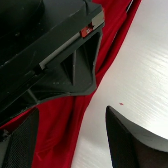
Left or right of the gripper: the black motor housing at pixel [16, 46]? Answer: Aligning the TCP with the black motor housing at pixel [16, 46] requires a shift to the left.
